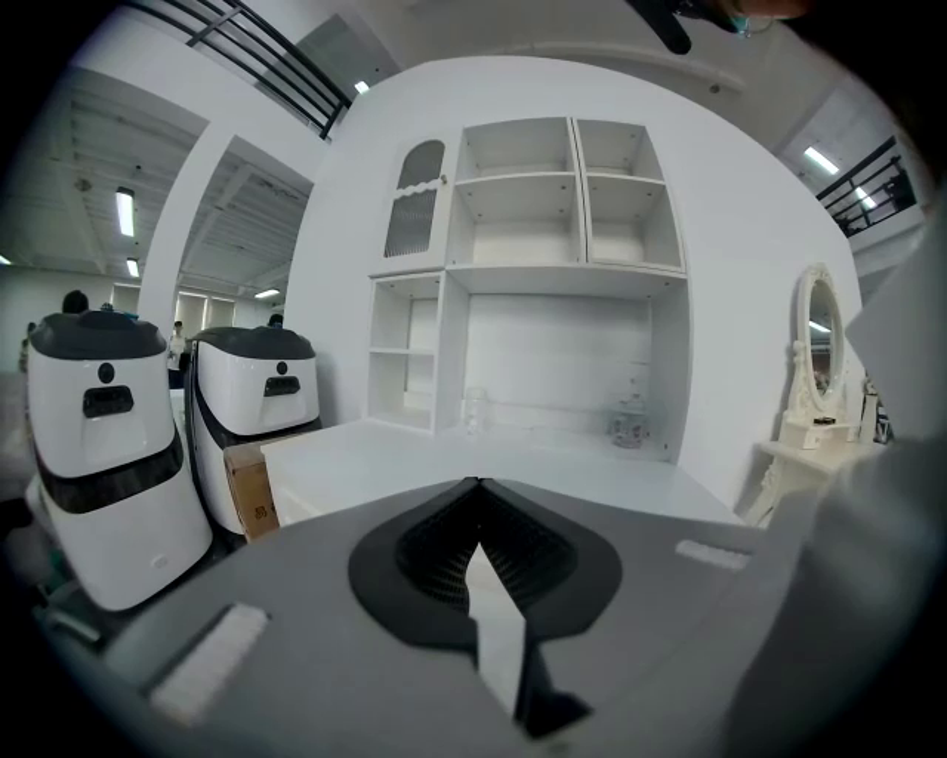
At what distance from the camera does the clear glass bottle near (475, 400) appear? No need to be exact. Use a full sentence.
Seen from the camera, the clear glass bottle near (475, 400) lies at a depth of 67 cm.
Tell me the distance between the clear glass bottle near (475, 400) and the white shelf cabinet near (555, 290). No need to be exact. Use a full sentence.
A string stretched from the clear glass bottle near (475, 400) to the white shelf cabinet near (555, 290) would measure 46 cm.
